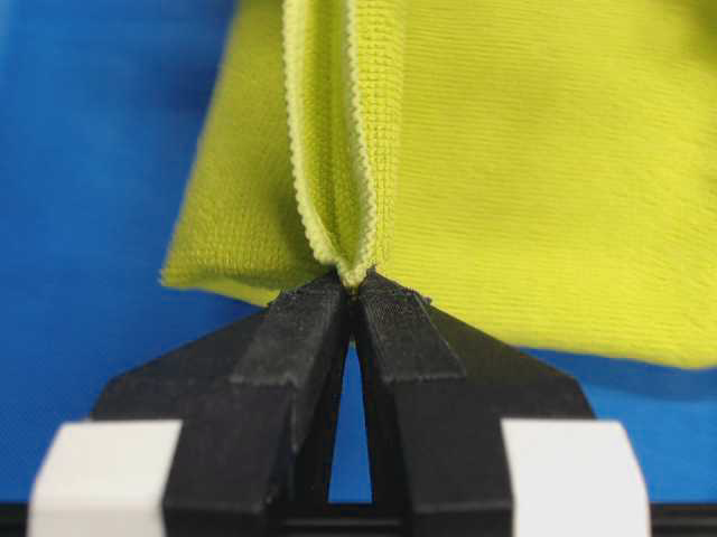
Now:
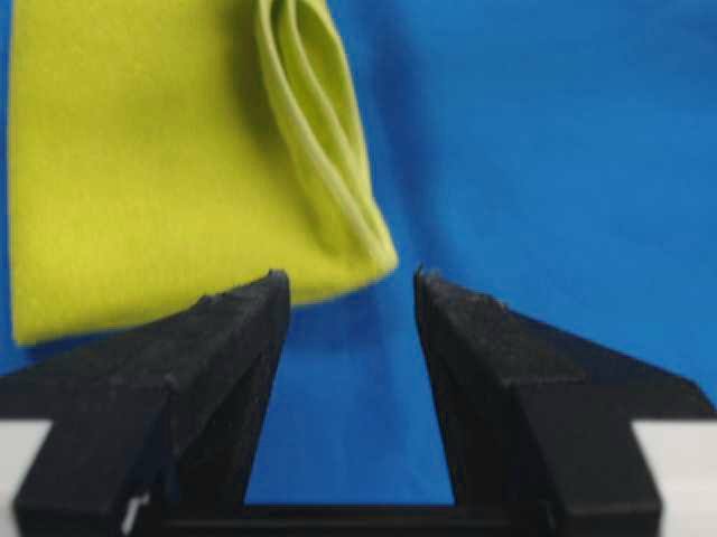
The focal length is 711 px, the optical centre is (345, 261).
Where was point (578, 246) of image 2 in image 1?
out of view
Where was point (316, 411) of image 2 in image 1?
out of view
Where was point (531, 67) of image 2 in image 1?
out of view
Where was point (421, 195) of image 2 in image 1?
out of view
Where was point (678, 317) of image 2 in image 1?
out of view
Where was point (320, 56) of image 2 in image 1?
out of view
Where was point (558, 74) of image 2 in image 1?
out of view
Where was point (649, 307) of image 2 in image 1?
out of view
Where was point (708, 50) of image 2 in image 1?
out of view
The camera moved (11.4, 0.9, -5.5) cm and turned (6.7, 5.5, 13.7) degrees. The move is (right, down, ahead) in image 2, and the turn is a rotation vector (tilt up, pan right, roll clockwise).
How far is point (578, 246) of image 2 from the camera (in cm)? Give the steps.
Same point in image 1: out of view, so can't triangulate
Estimated depth ~ 24.2 cm
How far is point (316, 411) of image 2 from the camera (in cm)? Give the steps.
Same point in image 1: out of view, so can't triangulate
Estimated depth ~ 24.0 cm
